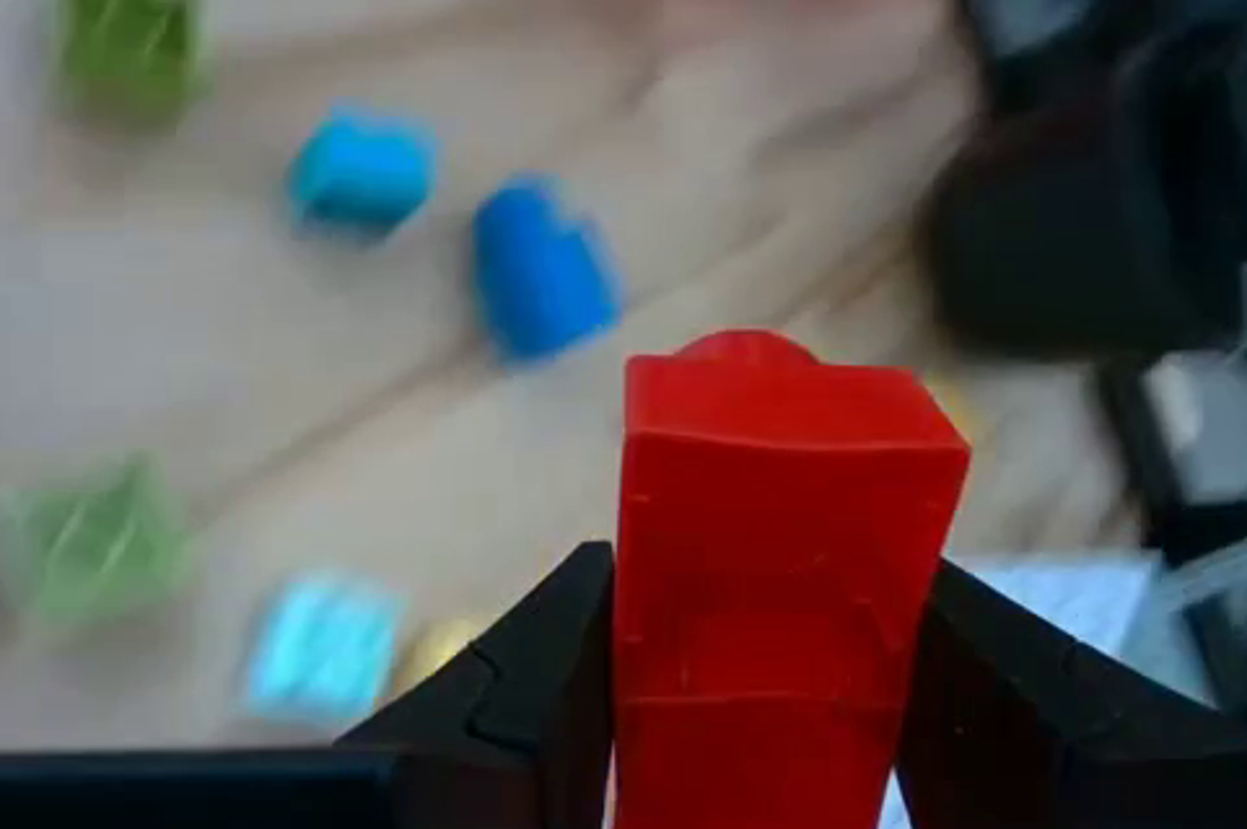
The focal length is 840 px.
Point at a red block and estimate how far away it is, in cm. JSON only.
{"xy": [794, 454], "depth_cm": 7.6}
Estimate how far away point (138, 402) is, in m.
0.227
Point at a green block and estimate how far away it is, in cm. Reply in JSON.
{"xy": [84, 534], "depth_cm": 19.7}
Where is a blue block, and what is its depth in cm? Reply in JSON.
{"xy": [361, 172], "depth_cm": 24.3}
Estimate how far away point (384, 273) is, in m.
0.279
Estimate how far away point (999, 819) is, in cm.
6.9
